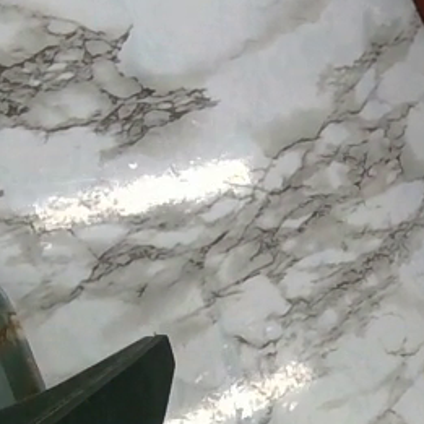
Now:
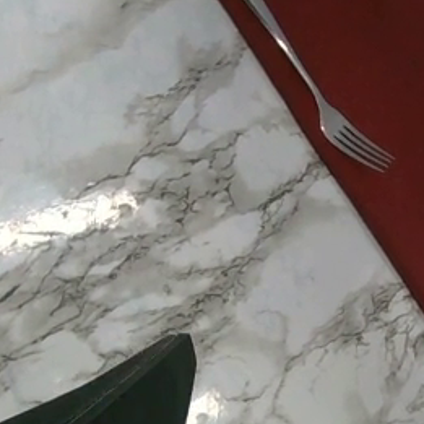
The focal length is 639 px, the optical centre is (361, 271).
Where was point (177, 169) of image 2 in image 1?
[358, 136]
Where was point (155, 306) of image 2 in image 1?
[333, 260]
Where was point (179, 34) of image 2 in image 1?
[365, 10]
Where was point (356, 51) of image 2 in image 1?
out of view
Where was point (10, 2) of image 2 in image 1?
out of view
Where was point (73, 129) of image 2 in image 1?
[276, 94]
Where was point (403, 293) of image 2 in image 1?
out of view
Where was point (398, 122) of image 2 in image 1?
out of view
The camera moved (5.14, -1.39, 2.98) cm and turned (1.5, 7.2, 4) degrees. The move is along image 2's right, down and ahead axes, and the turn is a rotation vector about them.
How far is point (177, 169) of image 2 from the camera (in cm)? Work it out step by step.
In image 1: (358, 136)
Lens distortion: small
Without the rotation = (358, 136) rotated by (-1.5, -7.2, -4) degrees = (269, 156)
Parallax in x = 269 − 177 = 92 px
Pixels from centre = 269 − 361 = -92 px
Depth = (focal length × move right − pixels from centre × move ahead) ÷ parallax = (639 × 5.14 − (-92) × 2.98) ÷ 92 = (3284.46 − (-274.16)) ÷ 92 = 3558.62 ÷ 92 = 38.7 cm
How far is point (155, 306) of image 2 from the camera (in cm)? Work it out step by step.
In image 1: (333, 260)
Lens distortion: small
Without the rotation = (333, 260) rotated by (-1.5, -7.2, -4) degrees = (252, 282)
Parallax in x = 252 − 155 = 97 px
Pixels from centre = 252 − 361 = -109 px
Depth = (focal length × move right − pixels from centre × move ahead) ÷ parallax = (639 × 5.14 − (-109) × 2.98) ÷ 97 = (3284.46 − (-324.82)) ÷ 97 = 3609.28 ÷ 97 = 37.2 cm
